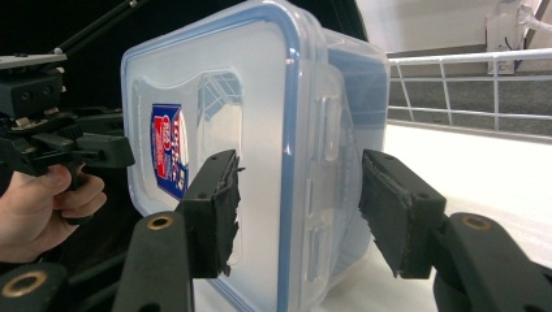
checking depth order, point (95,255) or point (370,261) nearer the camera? Point (370,261)
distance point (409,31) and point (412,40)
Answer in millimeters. ~61 mm
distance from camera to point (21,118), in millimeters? ~242 mm
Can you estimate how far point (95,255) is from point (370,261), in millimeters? ~1234 mm
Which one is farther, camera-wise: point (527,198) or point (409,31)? Point (409,31)
